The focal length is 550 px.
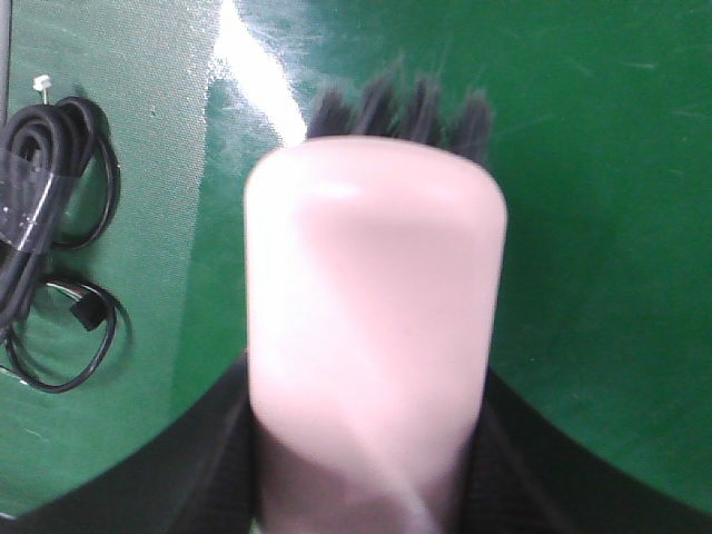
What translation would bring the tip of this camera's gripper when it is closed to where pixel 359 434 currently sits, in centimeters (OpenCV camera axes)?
(0.1, 0.0, -3.3)

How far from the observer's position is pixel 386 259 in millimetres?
81

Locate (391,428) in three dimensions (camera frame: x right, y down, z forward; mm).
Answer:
(6, 29, 88)

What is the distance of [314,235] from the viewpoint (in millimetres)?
82

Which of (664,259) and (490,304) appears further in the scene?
(664,259)

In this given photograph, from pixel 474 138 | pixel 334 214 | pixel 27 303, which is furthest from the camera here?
pixel 27 303

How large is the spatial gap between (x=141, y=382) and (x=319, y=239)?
226 mm

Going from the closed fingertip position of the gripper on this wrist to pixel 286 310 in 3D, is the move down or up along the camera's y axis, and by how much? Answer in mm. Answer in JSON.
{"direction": "up", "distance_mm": 20}

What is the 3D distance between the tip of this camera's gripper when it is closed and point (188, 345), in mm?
166

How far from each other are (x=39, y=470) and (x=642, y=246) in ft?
1.036

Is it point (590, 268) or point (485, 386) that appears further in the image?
point (590, 268)

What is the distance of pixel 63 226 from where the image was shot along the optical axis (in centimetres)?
25.9

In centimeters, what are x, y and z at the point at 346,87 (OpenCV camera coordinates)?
(-0.4, -6.8, 22.9)

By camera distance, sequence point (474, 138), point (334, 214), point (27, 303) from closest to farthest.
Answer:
point (334, 214), point (474, 138), point (27, 303)

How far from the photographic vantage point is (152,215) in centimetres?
25.2

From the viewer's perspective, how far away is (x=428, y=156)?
8.5cm

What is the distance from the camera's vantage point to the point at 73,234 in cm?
25.9

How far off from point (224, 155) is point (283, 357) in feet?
0.564

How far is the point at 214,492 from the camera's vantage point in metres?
0.073

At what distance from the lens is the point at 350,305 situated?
3.29 inches

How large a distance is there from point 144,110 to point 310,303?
19.2 centimetres

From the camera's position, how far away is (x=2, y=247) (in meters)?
0.255

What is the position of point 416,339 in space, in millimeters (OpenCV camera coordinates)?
(10, 14, 86)

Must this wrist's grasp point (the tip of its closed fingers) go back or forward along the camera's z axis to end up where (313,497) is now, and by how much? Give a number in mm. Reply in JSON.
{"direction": "back", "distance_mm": 29}

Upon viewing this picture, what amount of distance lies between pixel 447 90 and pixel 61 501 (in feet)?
0.655

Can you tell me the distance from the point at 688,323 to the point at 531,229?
0.077 meters

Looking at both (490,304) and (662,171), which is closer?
(490,304)
